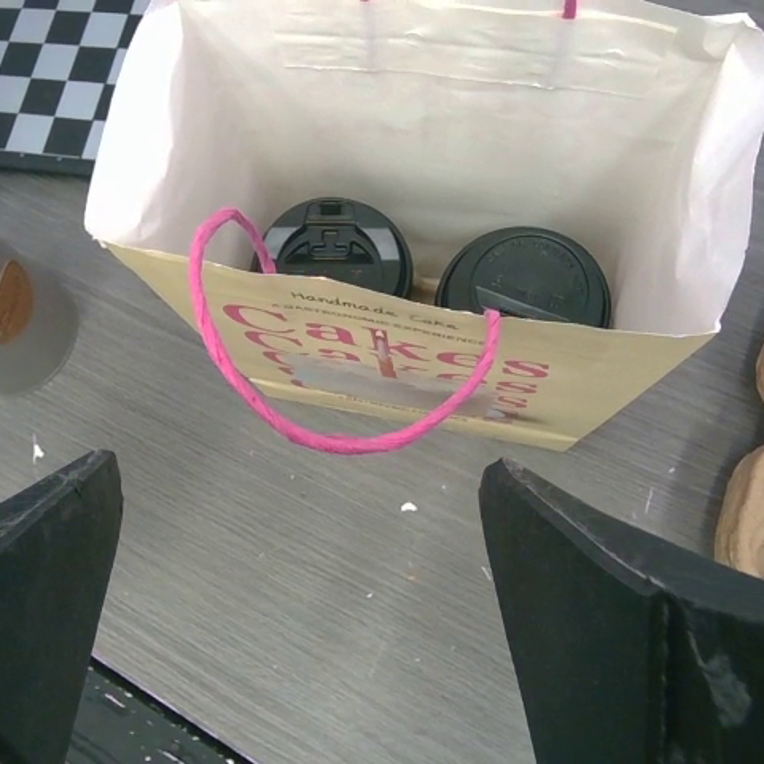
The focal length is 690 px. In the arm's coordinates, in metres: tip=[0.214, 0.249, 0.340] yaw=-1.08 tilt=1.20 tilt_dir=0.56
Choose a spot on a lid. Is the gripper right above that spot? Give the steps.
Lid: at (526, 271)
Going straight down, the gripper lands at: (394, 570)
Offset right in the image ~ 0.082 m
Offset up in the image ~ 0.142 m
Image right, in the arm's axes = (cos(yaw), sin(yaw)) = (cos(-1.08), sin(-1.08)) = (0.471, -0.882)
Image up, in the arm's axes = (-sin(yaw), cos(yaw)) = (0.882, 0.471)
Move = offset right * image right + offset up * image up = 0.082 * (0.471, -0.882) + 0.142 * (0.882, 0.471) = (0.164, -0.005) m
Target = tip + move = (0.214, 0.249) + (0.164, -0.005) = (0.378, 0.244) m
Distance to move = sqrt(0.164**2 + (-0.005)**2) = 0.164 m
Lined up (within 0.02 m)? 0.164 >= 0.02, so no
